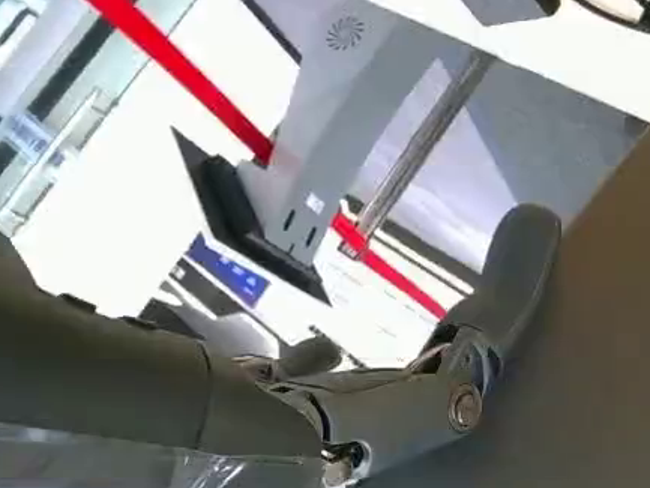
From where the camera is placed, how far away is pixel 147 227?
3772mm

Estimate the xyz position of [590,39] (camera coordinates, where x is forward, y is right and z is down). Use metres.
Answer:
(0.392, 0.170, -0.131)

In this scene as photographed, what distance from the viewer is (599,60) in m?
0.409

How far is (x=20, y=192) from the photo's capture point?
3337 millimetres

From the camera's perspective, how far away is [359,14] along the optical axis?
146.9 cm

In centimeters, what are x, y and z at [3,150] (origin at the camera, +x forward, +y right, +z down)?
(354.1, -162.4, -48.2)

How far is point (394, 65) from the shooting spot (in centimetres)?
146.8

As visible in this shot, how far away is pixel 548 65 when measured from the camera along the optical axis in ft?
1.506

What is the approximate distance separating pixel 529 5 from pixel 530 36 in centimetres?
7.4

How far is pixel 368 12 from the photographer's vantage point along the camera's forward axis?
1457 millimetres

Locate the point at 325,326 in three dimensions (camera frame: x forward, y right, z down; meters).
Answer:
(8.035, 0.031, 0.999)

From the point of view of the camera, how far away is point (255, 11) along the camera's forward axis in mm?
3623

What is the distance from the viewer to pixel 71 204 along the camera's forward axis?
3.360m

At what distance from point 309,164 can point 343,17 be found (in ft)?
1.197
